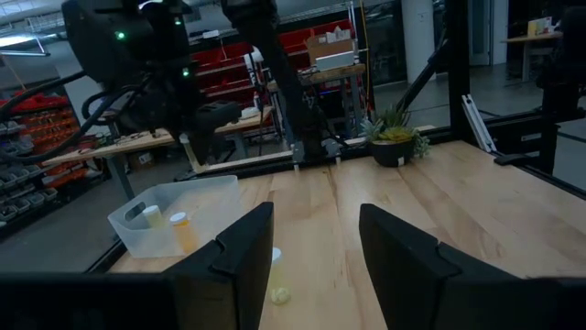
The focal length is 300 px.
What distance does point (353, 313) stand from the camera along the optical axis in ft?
1.012

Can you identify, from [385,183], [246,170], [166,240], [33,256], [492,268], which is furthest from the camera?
[33,256]

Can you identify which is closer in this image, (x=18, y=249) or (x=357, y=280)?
(x=357, y=280)

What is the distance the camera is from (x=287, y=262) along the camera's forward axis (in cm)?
41.1

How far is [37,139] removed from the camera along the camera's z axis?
386.9cm

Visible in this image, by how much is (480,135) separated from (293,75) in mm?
438

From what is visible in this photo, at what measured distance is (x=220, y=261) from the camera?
64 millimetres

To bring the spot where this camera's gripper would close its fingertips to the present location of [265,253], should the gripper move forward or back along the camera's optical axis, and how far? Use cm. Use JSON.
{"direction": "back", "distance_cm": 2.1}

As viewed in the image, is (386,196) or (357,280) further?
(386,196)

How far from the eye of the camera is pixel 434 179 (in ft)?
1.852

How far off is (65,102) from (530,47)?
651.2 centimetres

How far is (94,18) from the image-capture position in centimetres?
27.7

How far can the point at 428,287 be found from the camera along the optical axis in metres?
0.064

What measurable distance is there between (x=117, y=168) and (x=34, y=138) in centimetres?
199.2

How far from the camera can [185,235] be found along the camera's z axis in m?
0.472

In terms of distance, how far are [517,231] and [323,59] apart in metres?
2.043

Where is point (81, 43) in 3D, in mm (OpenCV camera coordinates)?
(-216, -125, 296)

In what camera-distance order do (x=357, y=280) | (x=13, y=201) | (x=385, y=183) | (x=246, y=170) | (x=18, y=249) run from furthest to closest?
(x=13, y=201), (x=18, y=249), (x=246, y=170), (x=385, y=183), (x=357, y=280)

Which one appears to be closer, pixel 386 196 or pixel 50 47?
pixel 386 196

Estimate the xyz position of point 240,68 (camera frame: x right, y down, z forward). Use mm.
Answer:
(-701, -1273, 3781)

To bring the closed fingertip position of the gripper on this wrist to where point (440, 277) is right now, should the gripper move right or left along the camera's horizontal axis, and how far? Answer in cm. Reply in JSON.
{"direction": "right", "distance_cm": 1.9}

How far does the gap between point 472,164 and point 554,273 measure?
0.322 meters

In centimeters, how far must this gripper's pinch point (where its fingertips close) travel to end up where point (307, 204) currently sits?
46.0

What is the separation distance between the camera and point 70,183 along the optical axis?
4236mm

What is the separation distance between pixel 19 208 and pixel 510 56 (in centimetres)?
718.5

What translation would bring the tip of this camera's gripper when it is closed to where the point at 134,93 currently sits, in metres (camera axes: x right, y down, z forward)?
(-0.197, -0.105, 0.233)

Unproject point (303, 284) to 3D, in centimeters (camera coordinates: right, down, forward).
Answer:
(1.0, 14.3, 36.3)
